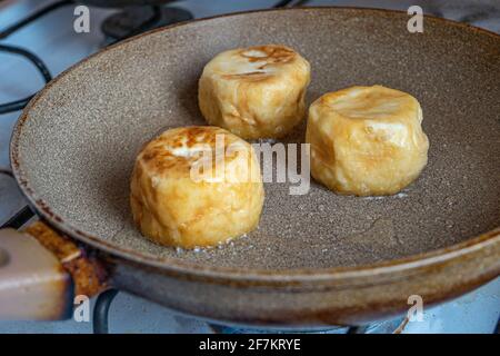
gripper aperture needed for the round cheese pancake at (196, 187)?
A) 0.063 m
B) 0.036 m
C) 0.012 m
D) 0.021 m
A
